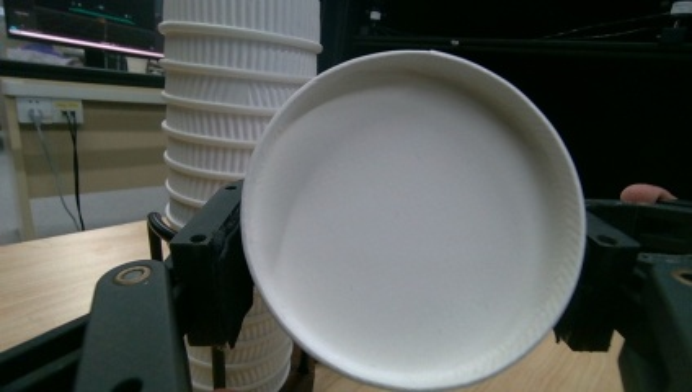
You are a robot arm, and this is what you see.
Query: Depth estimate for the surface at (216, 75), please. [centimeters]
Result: About 15.2 cm
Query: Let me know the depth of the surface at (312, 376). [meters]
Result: About 0.248 m
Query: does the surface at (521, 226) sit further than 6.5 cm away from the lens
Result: Yes
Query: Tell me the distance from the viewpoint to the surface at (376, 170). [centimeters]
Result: About 8.4 cm
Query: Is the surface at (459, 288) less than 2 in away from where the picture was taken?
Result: No
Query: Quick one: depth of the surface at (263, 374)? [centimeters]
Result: About 21.4 cm
